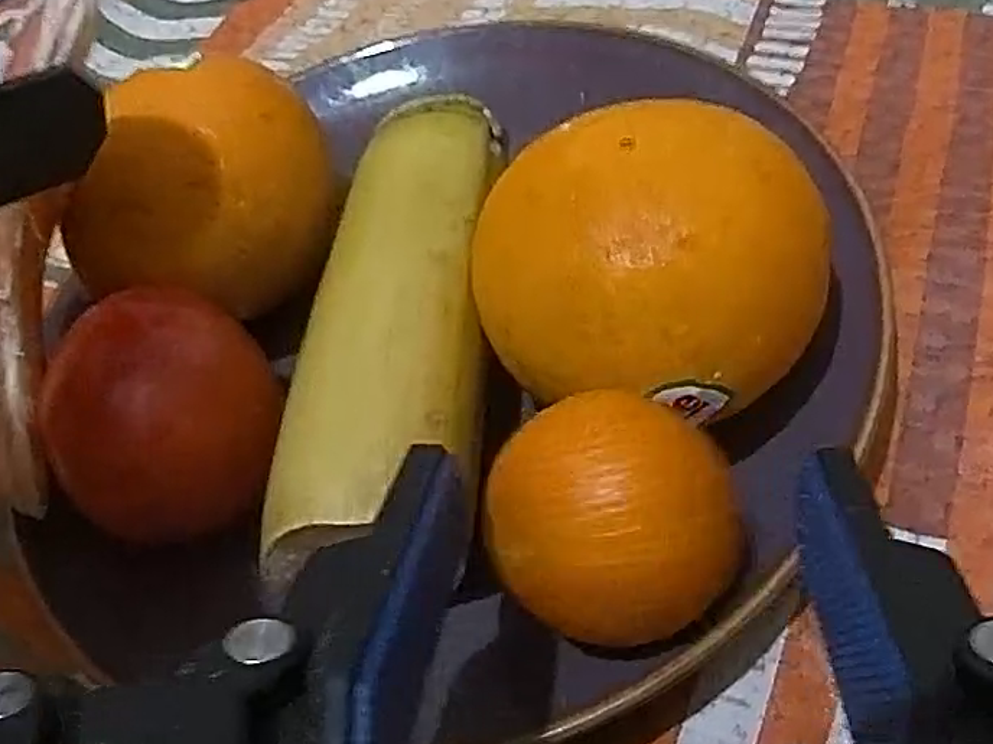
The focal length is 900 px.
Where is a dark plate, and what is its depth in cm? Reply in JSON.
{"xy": [508, 689], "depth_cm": 12.3}
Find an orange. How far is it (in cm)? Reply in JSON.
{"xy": [614, 534], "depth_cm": 11.3}
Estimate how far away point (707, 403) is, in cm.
13.8
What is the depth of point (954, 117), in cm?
22.6
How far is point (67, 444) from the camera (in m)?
0.135
